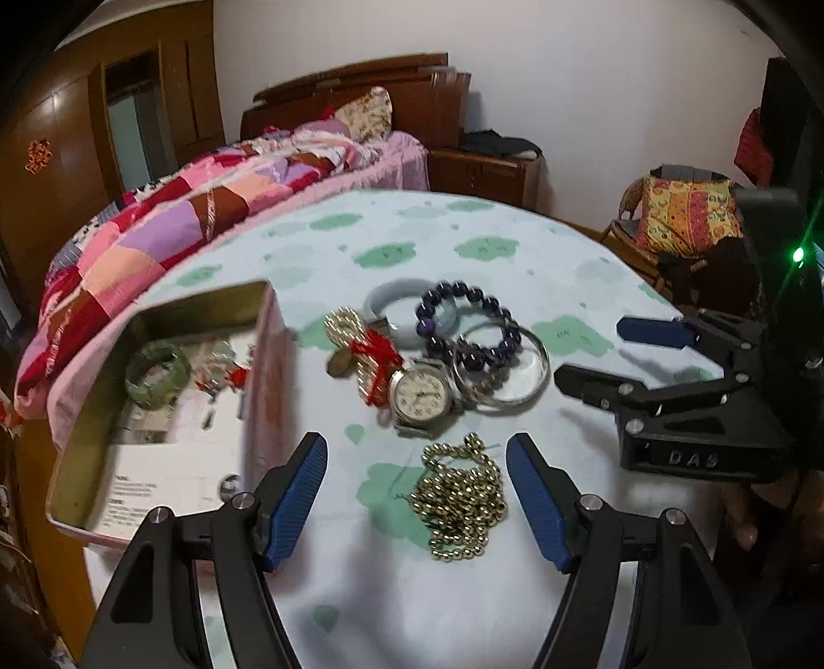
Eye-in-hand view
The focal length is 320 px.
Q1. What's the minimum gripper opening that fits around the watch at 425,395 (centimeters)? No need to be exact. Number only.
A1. 4

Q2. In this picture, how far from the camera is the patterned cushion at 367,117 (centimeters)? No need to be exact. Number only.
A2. 136

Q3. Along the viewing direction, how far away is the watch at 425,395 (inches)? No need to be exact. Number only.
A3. 7

